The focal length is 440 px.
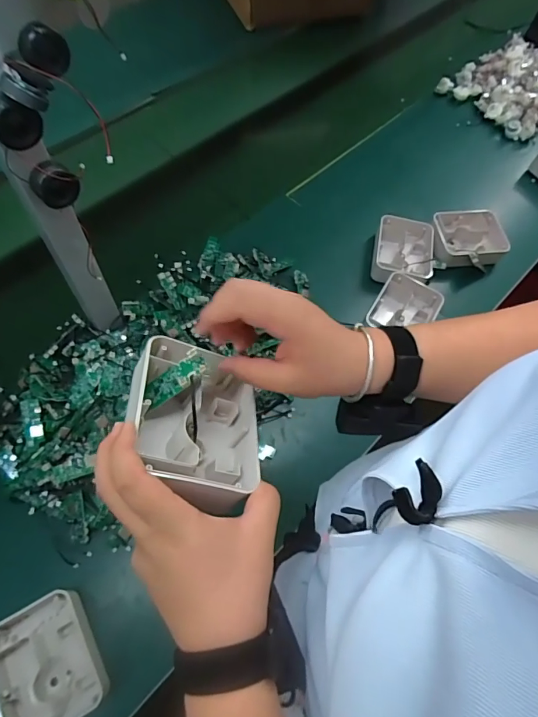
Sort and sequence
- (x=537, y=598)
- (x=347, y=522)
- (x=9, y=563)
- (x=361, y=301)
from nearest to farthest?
1. (x=537, y=598)
2. (x=347, y=522)
3. (x=9, y=563)
4. (x=361, y=301)

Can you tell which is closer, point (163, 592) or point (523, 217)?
point (163, 592)

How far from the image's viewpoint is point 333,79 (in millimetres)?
1104

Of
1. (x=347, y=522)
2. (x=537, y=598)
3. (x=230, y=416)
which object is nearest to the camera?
(x=537, y=598)

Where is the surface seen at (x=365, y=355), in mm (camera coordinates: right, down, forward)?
(76, -2, 343)

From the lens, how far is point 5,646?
48.4 centimetres

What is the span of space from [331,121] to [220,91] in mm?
296

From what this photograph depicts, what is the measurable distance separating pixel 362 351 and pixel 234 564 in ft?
0.587

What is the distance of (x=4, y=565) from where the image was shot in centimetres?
57.0

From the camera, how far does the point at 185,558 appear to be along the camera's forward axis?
0.264m

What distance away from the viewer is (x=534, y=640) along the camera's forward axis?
154mm

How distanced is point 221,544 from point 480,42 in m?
1.478

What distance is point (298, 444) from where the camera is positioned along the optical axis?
0.645m

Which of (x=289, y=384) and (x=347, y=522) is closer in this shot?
(x=347, y=522)

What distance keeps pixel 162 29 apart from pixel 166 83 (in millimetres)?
145

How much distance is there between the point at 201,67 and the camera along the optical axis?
104.8 centimetres

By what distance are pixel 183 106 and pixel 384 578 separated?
1247mm

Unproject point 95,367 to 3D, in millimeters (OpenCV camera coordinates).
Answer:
(-238, 12, 599)

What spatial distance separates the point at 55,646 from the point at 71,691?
0.165 ft

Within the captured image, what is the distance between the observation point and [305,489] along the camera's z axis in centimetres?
61.9

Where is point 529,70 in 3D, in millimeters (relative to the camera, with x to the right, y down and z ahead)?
(586, -648, 981)

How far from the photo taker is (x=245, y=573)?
276 mm

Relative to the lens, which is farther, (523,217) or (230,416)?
(523,217)
